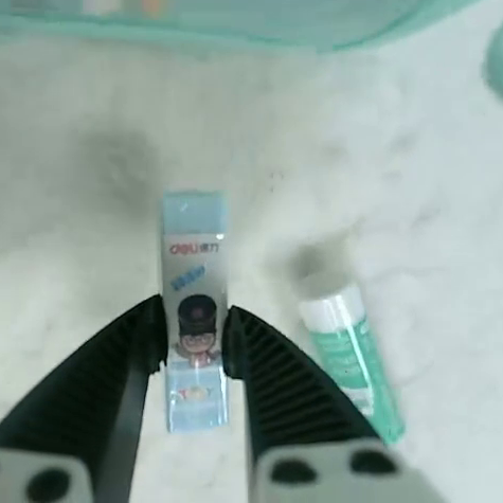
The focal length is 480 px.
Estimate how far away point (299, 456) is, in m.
0.083
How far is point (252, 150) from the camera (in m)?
0.159
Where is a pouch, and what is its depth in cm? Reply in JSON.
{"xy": [177, 16], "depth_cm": 14.5}
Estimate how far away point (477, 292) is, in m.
0.190
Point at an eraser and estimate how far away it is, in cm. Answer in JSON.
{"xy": [194, 250], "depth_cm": 13.0}
